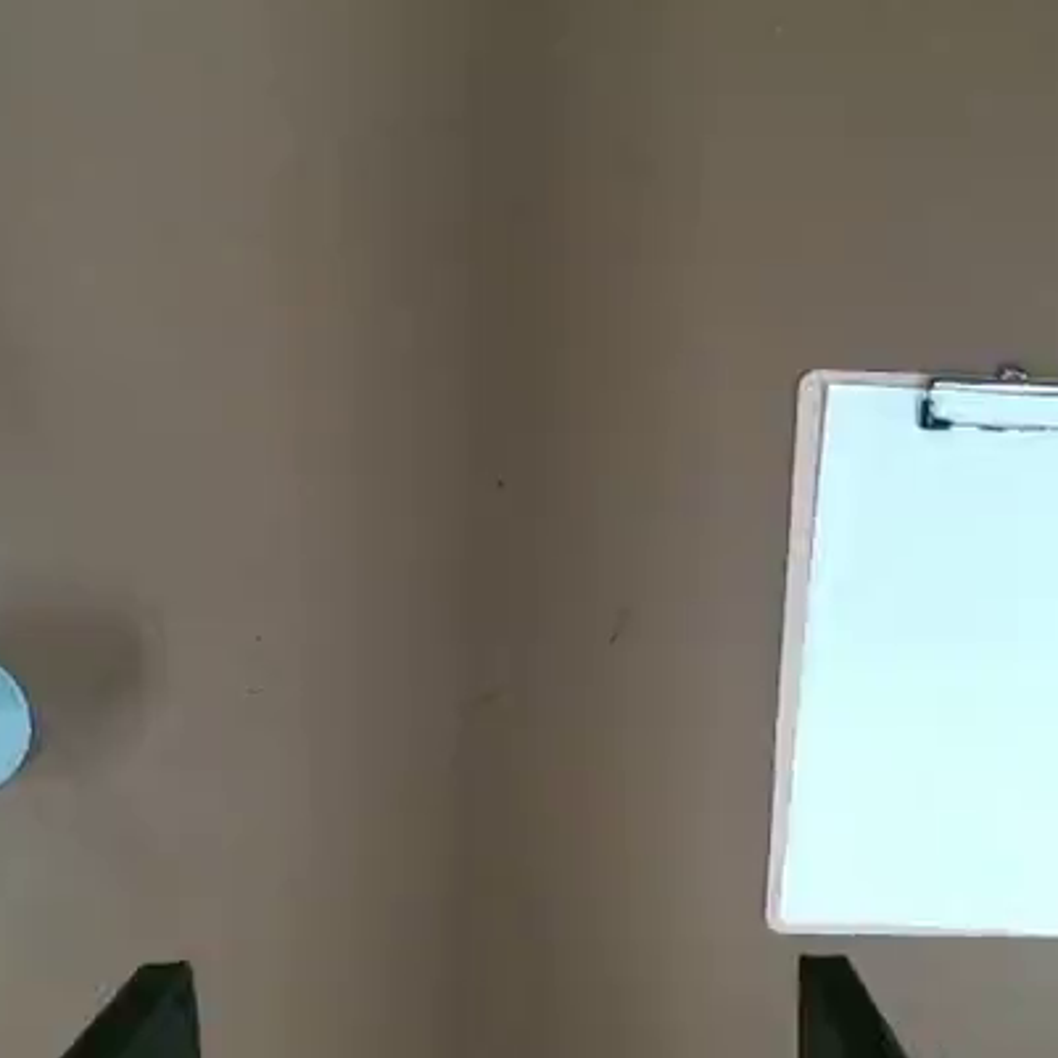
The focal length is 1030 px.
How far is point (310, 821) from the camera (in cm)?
56.0
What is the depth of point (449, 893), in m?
0.568
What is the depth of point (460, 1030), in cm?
57.7
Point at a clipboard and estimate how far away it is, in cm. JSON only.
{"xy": [995, 534], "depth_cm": 55.1}
